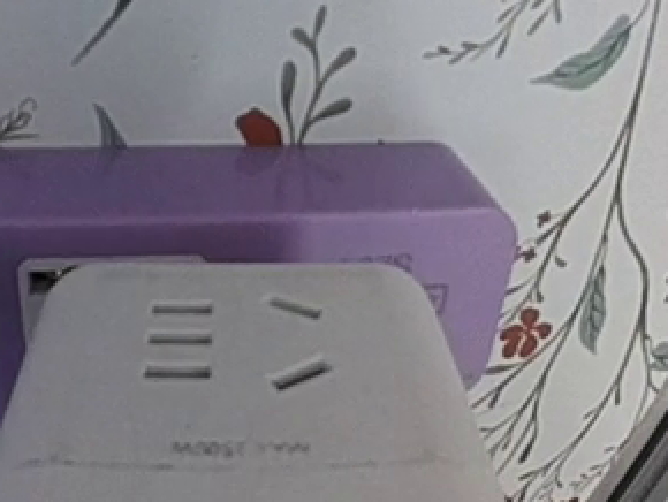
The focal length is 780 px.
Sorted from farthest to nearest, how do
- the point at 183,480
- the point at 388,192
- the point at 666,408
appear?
the point at 666,408
the point at 388,192
the point at 183,480

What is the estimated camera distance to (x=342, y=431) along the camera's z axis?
0.082 metres

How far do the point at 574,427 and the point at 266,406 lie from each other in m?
0.180

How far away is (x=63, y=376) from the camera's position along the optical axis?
8.5 centimetres

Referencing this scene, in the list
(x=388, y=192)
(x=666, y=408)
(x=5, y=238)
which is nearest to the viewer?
(x=5, y=238)

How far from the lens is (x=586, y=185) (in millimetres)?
191

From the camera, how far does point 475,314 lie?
16.0 cm

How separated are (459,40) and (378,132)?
0.026 m

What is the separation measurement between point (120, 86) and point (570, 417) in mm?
168

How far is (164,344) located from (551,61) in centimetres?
11.7

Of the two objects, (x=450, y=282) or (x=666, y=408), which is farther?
(x=666, y=408)

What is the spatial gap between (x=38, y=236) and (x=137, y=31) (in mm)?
45

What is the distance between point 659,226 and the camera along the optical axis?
205 millimetres

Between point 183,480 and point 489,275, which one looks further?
point 489,275

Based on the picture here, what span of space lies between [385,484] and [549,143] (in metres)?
0.124

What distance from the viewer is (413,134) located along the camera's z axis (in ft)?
0.558

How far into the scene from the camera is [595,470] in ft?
0.839

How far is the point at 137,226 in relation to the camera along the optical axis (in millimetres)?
132

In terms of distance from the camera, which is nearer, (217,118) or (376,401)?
(376,401)

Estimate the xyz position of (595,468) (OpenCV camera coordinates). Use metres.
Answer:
(0.090, 0.076, 0.255)

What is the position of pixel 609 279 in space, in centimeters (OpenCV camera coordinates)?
(7.6, 0.9, 20.9)

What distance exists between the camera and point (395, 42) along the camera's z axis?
15.8cm

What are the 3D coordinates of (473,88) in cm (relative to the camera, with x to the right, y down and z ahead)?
(3.1, -3.5, 16.8)
